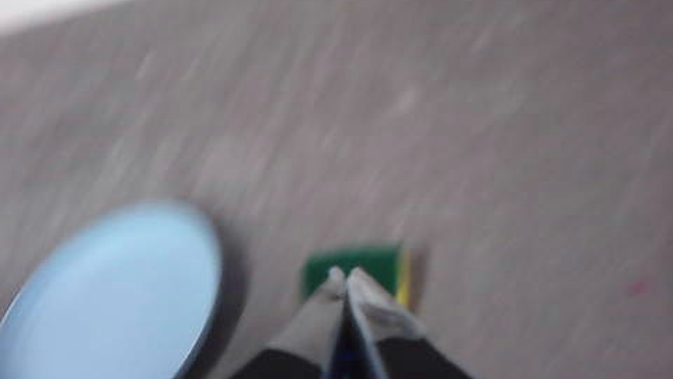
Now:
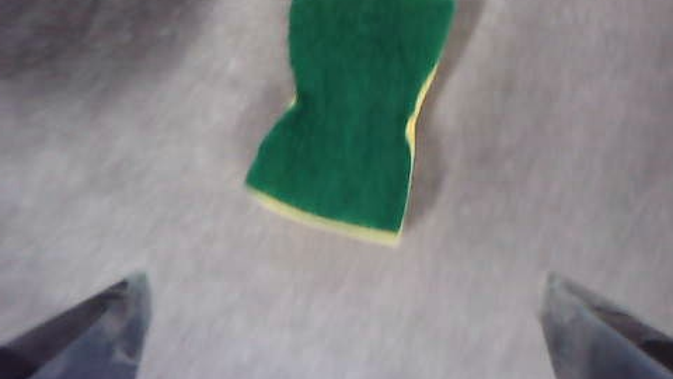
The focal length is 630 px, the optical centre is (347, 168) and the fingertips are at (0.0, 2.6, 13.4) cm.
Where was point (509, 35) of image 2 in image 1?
[451, 265]
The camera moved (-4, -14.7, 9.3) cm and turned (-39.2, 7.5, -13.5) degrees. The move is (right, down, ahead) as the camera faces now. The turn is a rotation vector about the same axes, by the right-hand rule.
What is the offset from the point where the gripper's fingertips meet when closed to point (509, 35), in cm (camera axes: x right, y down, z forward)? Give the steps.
In image 1: (451, 265)
Lens distortion: small
Corrected for the turn = (451, 265) rotated by (39.2, -7.5, 13.5) degrees = (401, -181)
Shift in y = -181 − 35 = -216 px
Pixels from centre = -181 − 168 = -349 px
Depth = (focal length × move down − pixels from centre × move ahead) / shift = (630 × (-14.7) − (-349) × 9.3) / (-216) = (-9261 − (-3245.7)) / (-216) = -6015.3 / (-216) = 27.8 cm
Right of the camera = (x − centre x) × depth / focal length = (509 − 347) × 27.8 / 630 = 7.1 cm
Down from the camera = (y − centre y) × depth / focal length = (35 − 168) × 27.8 / 630 = -5.9 cm
From the fingertips = (right, down, depth) − fingertips = (7.1, -5.9, 27.8) − (0.0, 2.6, 13.4) = (7.1, -8.5, 14.4) cm
Between the fingers? no
